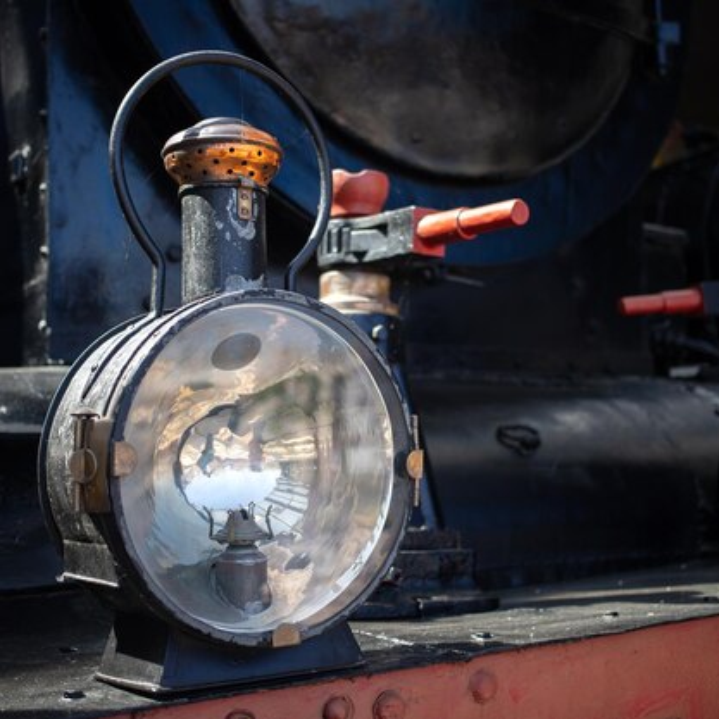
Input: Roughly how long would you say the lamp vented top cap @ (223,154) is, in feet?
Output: About 0.3 ft.
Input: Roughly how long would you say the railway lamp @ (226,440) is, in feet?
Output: About 1.5 ft.
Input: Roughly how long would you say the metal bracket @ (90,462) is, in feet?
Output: About 0.2 ft.
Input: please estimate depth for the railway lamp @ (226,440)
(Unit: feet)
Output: About 4.8 ft.
